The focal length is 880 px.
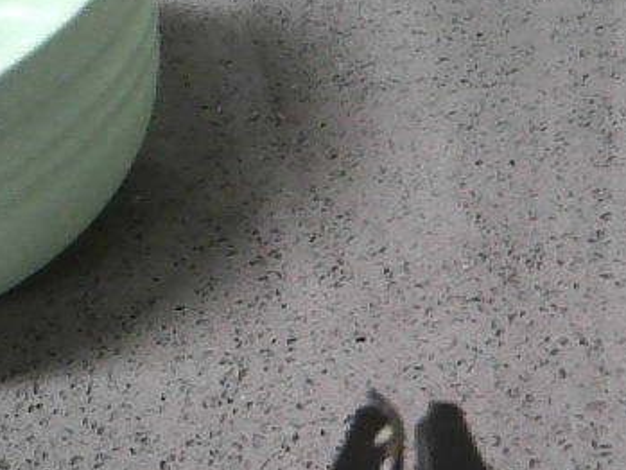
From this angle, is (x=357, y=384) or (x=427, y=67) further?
(x=427, y=67)

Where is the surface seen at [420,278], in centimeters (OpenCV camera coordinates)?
(3.2, 1.3, 26.2)

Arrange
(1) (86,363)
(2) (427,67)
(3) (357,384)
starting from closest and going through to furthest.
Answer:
1. (3) (357,384)
2. (1) (86,363)
3. (2) (427,67)

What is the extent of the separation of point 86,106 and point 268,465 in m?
0.103

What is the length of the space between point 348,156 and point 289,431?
0.110 meters

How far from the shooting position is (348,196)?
29.4 cm

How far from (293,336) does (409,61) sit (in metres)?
0.136

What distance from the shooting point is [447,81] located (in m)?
0.327

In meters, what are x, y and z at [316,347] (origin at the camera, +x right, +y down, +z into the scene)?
(0.001, 0.032, 0.253)

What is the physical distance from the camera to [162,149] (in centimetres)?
33.4

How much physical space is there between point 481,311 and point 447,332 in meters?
0.012

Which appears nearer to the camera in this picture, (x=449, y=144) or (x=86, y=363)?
(x=86, y=363)

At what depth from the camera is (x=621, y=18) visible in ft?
1.094

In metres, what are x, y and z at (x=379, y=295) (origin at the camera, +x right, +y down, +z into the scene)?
(0.020, 0.018, 0.261)

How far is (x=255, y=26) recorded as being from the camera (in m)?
0.382

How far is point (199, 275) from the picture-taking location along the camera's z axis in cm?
28.3

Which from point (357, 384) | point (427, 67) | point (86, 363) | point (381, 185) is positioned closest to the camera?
point (357, 384)

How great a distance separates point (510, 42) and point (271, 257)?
0.441 feet

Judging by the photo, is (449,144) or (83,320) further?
(449,144)

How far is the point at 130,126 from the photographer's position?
0.856 ft

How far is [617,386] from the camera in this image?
22.2 cm

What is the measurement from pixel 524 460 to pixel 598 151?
0.117 meters

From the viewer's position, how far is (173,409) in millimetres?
249
